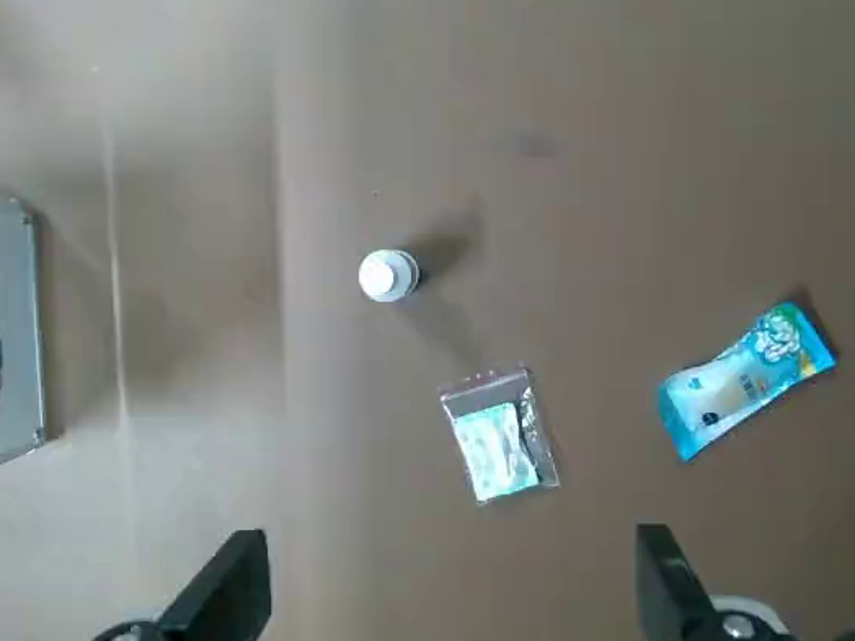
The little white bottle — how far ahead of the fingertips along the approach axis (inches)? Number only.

14.7

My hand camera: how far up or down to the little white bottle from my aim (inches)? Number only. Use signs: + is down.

-1.5

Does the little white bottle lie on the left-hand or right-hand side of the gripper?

left

